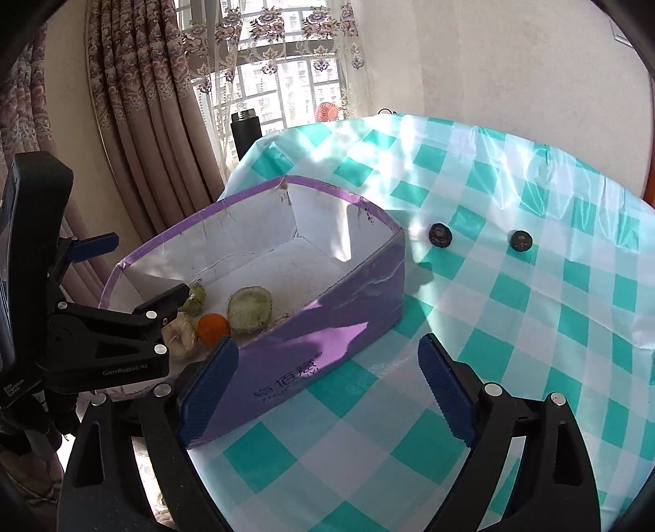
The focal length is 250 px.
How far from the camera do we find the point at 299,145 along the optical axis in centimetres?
38.2

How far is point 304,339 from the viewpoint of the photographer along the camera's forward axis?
0.579 feet

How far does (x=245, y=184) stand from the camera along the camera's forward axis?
14.37 inches

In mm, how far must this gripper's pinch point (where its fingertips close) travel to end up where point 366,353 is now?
140

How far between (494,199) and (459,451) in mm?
407

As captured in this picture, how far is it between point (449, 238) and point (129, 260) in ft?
1.564

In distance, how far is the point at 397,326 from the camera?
10.75 inches

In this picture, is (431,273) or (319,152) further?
(319,152)

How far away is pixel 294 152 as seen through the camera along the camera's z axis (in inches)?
15.05

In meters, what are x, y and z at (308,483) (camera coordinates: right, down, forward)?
(-0.019, 0.182, 0.158)

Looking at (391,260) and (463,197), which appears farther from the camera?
(463,197)

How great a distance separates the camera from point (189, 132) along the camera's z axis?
626 millimetres

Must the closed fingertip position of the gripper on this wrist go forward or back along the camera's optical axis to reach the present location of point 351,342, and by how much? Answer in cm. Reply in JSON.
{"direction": "forward", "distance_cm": 9.8}

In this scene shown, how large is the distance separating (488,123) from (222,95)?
1.026 metres

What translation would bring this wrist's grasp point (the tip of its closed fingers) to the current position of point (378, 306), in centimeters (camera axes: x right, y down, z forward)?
(4.3, -0.5, 9.5)

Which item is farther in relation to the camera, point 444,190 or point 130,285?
point 444,190

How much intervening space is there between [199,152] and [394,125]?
609 millimetres

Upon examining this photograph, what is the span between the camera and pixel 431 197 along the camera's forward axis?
0.394m

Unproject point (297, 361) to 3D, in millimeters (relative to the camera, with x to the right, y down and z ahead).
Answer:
(-25, 70, 188)

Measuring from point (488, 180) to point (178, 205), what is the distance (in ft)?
2.903

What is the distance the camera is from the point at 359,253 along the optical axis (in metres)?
0.304

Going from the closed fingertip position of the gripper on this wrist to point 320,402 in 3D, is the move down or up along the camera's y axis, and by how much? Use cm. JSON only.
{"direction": "down", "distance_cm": 9.0}

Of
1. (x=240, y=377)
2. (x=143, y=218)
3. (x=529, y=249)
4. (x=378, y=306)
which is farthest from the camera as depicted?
(x=143, y=218)

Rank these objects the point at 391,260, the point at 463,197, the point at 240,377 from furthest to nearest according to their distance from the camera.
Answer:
the point at 463,197, the point at 391,260, the point at 240,377

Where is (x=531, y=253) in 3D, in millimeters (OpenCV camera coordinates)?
(333, -29, 319)

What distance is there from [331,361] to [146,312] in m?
0.166

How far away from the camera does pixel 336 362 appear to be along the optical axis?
0.235 metres
